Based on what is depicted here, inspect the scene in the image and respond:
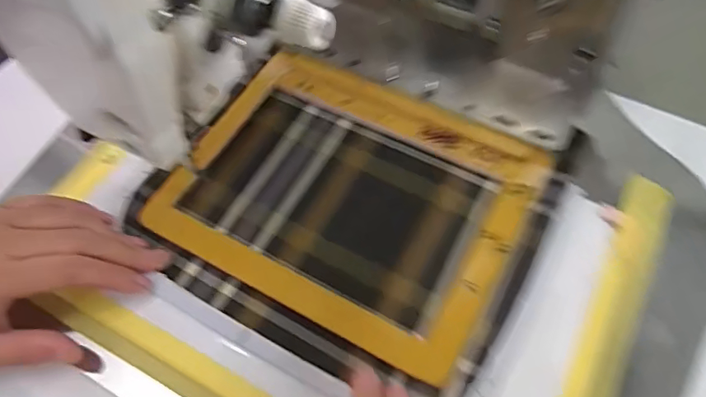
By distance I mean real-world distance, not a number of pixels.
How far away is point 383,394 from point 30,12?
0.222m

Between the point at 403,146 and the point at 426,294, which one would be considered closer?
the point at 426,294

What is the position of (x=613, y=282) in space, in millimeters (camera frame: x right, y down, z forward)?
(152, 49, 301)

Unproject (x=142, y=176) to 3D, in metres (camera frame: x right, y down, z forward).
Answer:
(-0.143, -0.015, 0.350)

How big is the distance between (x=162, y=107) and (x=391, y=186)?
164mm

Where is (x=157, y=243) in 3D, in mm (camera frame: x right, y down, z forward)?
(-123, 28, 324)

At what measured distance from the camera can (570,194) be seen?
331 millimetres

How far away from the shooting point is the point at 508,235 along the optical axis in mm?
315

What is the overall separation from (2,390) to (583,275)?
13.13 inches

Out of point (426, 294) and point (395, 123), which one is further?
point (395, 123)

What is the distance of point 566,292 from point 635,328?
0.040 metres

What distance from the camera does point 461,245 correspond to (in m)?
0.315

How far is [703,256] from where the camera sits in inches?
12.25

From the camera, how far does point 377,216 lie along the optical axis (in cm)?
33.2

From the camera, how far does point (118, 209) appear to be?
341mm

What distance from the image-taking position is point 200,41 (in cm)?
22.4

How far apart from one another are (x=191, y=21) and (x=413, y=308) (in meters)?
0.190

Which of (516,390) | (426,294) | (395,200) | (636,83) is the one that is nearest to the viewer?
(516,390)

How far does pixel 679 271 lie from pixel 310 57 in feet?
0.922

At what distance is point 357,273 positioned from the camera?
0.311 m

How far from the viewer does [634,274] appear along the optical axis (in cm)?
30.3

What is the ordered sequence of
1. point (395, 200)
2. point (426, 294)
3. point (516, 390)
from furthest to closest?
point (395, 200)
point (426, 294)
point (516, 390)

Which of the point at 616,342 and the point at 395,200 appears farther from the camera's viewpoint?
the point at 395,200
